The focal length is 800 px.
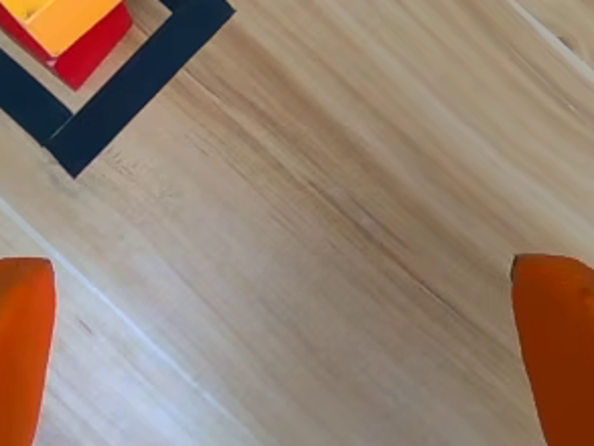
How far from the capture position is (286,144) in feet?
1.137

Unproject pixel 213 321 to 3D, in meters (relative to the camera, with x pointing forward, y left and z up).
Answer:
(0.338, 0.036, -0.042)

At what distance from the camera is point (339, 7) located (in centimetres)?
35.4

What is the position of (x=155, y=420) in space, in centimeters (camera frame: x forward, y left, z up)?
(33.2, 6.0, -8.4)

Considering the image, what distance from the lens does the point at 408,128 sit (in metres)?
0.350

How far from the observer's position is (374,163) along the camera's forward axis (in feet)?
1.141

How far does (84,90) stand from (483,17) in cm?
17.8

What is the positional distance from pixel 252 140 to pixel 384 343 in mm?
104

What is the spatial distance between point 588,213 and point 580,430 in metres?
0.247

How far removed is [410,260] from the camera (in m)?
0.344

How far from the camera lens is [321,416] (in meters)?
0.336

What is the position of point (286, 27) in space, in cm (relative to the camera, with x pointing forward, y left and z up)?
(35.2, 0.5, 8.6)

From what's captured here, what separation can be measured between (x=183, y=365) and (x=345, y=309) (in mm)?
73

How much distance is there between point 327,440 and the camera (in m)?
0.335

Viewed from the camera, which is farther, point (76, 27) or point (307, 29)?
point (307, 29)

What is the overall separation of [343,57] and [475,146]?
6.9 centimetres

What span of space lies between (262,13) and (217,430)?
18.2 centimetres

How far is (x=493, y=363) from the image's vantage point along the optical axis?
13.48 inches

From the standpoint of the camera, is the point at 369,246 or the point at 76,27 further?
the point at 369,246

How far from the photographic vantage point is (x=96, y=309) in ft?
1.101
